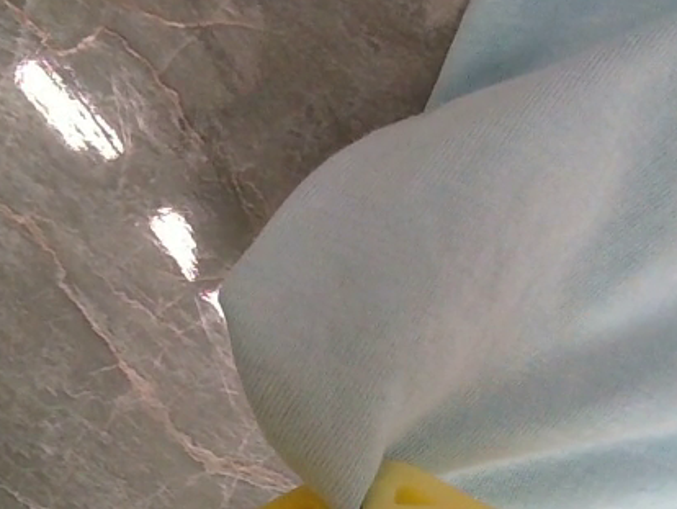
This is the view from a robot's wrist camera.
1. Are the camera and the spot at [59, 336] more than 7 centimeters apart? (Y/N)
Y
2. If I'm looking through this camera, how far away is the t-shirt located at [568, 282] in centimeters?
11.6
3. The spot at [31, 362] — depth in centimeters?
12.6
4. Tell me the distance between the camera and the spot at [152, 203]. Use centimeters.
11.4
